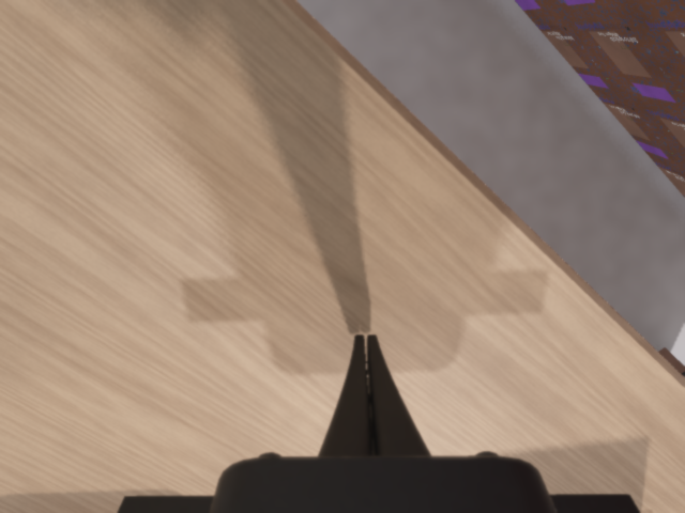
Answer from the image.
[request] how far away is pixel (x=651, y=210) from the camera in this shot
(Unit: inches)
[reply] 34.1
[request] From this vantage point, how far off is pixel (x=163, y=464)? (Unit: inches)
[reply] 6.2
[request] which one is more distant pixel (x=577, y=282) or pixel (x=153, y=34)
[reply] pixel (x=577, y=282)
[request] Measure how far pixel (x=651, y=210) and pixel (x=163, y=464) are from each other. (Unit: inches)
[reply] 36.8
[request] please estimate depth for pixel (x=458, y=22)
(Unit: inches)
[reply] 29.1
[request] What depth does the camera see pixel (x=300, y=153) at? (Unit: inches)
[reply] 4.7
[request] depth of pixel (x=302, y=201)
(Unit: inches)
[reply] 4.8
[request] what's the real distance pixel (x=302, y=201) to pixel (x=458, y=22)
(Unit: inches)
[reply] 28.5
